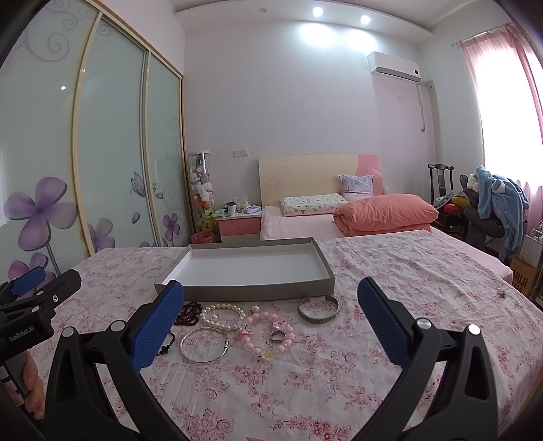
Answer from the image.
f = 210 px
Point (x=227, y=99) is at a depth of 84.9 inches.
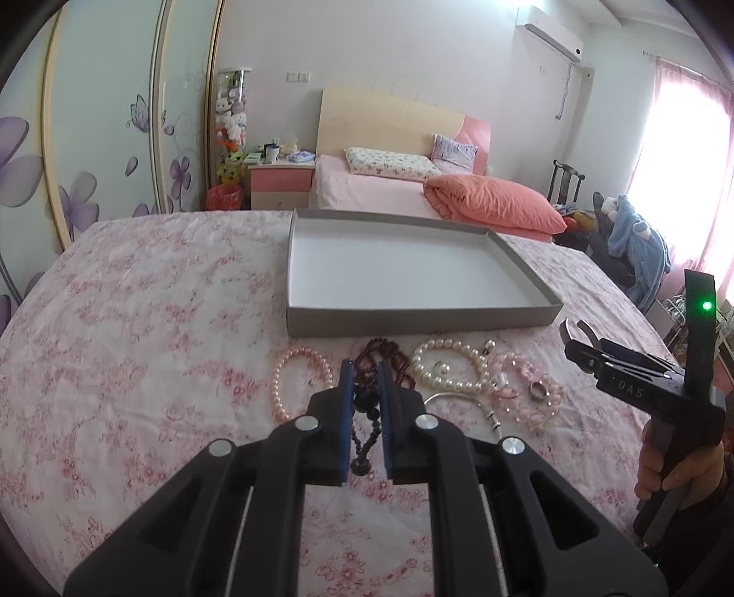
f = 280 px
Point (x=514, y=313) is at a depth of 10.8 inches.
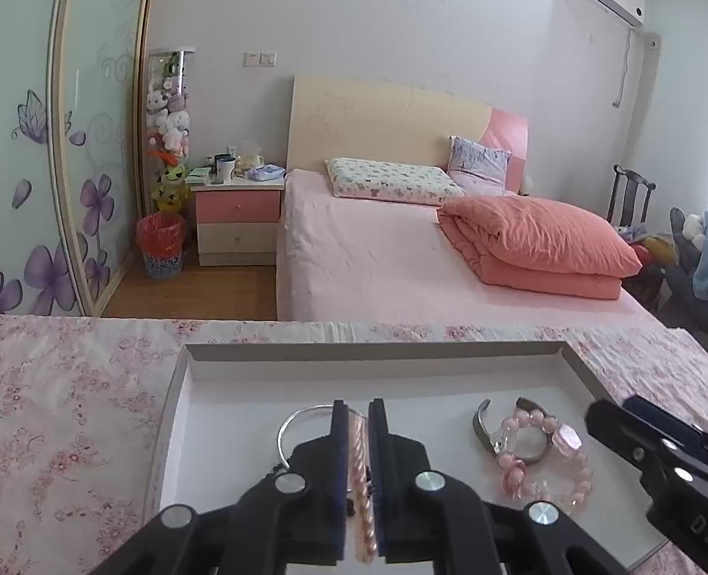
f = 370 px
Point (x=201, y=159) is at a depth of 74.8 inches.
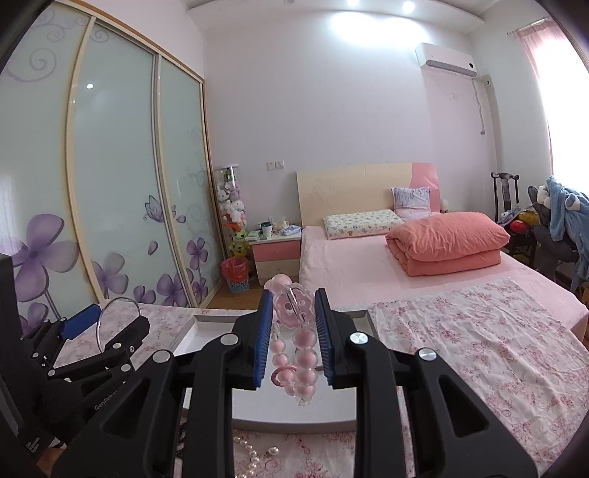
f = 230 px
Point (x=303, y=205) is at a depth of 85.7 inches.
